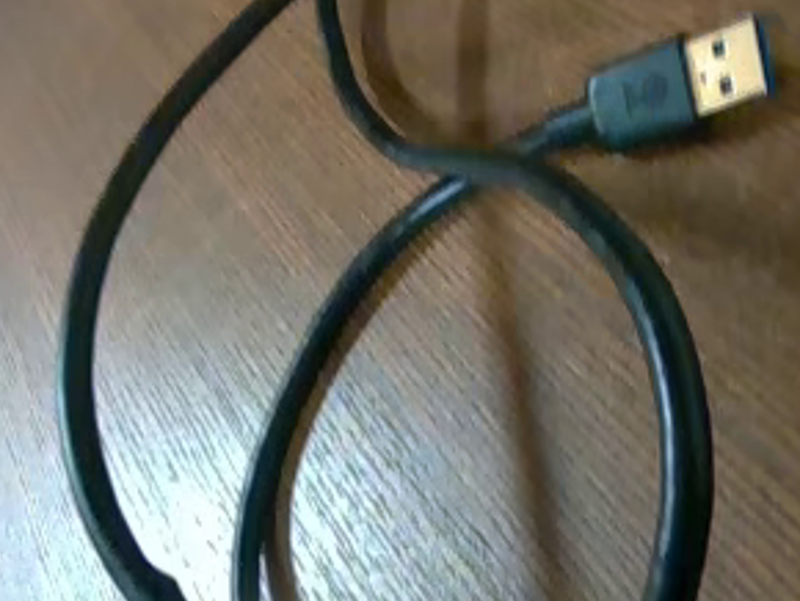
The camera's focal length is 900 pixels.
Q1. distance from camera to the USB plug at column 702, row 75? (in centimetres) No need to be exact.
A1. roughly 15 cm

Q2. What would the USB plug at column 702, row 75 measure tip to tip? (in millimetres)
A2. roughly 30 mm

